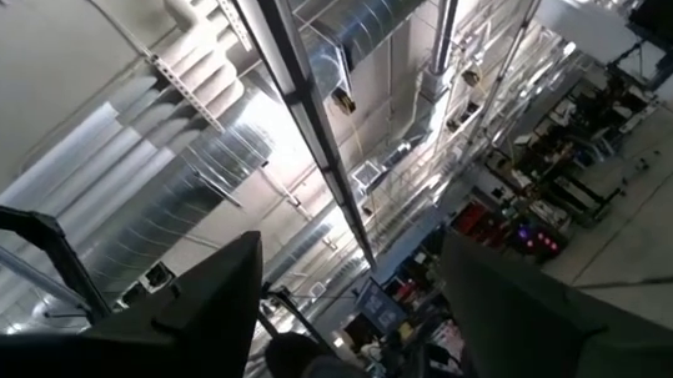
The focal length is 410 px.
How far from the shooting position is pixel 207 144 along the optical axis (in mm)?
2515

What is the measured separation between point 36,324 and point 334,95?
279.7 centimetres

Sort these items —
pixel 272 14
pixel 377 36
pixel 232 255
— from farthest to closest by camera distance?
pixel 377 36, pixel 272 14, pixel 232 255

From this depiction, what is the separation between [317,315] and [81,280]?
4.654m

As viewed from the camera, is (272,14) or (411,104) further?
(411,104)

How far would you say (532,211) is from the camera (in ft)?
17.820

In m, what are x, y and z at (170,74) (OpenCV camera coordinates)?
(-0.790, -0.546, 1.876)

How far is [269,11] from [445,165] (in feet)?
14.896

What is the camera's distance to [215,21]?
220.6 cm

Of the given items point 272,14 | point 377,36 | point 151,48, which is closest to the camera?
point 272,14

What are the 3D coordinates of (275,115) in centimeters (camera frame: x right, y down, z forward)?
(-43.0, -51.5, 280.6)

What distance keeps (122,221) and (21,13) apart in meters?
1.297

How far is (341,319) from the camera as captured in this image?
201.95 inches

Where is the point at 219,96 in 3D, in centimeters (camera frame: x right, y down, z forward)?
(-67.0, -52.7, 226.8)

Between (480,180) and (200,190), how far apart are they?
4.114 metres

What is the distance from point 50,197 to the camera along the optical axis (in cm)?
190.8

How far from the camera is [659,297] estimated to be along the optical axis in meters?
2.932

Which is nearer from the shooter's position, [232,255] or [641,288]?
[232,255]

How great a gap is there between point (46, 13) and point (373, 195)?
4298 millimetres

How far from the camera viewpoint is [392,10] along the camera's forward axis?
3.011 m

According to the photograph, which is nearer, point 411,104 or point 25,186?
point 25,186

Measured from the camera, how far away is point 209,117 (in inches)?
89.74

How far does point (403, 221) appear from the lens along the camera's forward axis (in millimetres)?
5611
